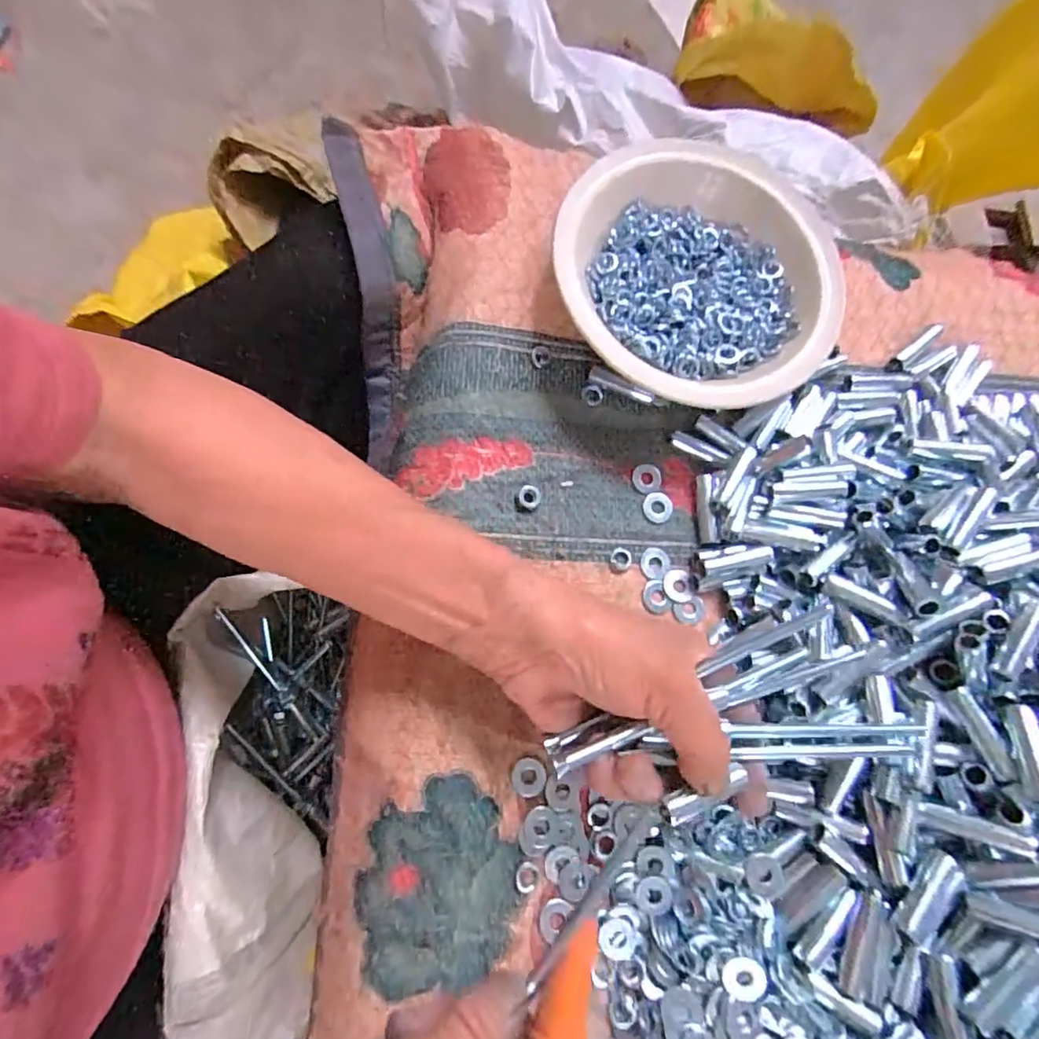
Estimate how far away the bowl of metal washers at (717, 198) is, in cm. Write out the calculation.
Opposite edges: (554, 273), (844, 273)
Real size ≈ 17.6 cm
Size in pixels = 844 - 554 = 290 px
Focal length ≈ 570 px
Distance from the camera = focal length × real size / size in pixels = 570 × 17.6 / 290 = 34.6 cm
